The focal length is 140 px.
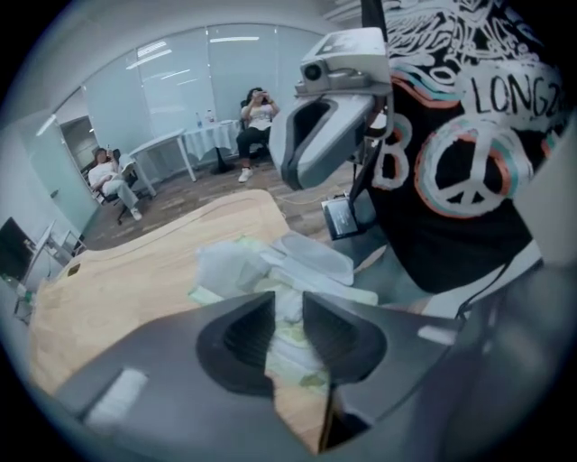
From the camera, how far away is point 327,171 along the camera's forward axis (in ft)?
0.299

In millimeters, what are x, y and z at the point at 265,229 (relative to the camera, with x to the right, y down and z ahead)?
(-44, 6, 236)

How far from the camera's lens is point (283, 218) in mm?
255

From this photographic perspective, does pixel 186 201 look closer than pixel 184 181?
Yes

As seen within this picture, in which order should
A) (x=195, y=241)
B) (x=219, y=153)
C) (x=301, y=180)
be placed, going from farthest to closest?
(x=219, y=153) > (x=195, y=241) > (x=301, y=180)

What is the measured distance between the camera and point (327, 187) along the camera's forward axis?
5.436 feet

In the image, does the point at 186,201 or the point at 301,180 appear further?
the point at 186,201

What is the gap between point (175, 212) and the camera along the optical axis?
4.529ft

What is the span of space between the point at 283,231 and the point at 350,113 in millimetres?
189

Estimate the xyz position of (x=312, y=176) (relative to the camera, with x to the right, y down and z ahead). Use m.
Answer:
(0.015, -0.033, 0.085)

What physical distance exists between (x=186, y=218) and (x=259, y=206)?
16.5 cm

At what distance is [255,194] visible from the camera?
308 millimetres

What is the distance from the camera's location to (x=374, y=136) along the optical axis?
11.6 centimetres

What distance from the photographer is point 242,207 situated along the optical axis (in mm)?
277

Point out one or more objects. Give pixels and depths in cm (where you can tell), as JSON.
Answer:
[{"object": "pack", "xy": [229, 268], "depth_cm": 8.3}, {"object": "white desk", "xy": [165, 140]}]

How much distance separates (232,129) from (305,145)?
204.9 centimetres

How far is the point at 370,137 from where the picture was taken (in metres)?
0.119

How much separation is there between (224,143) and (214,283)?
80.84 inches
